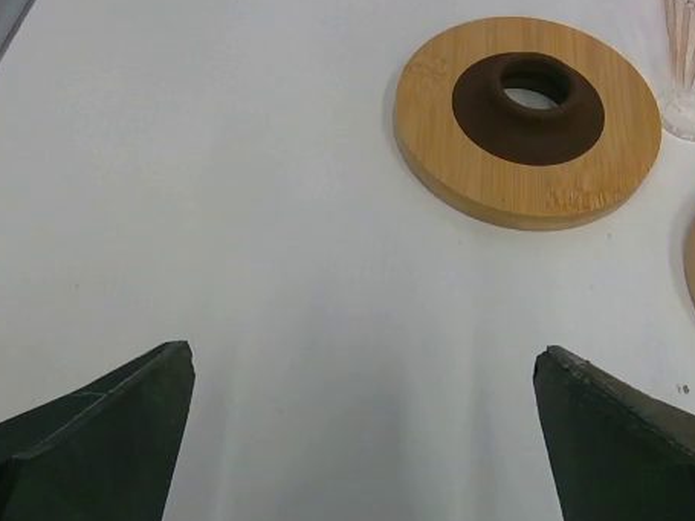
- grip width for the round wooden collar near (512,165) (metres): 0.120
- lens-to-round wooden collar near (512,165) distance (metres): 0.255
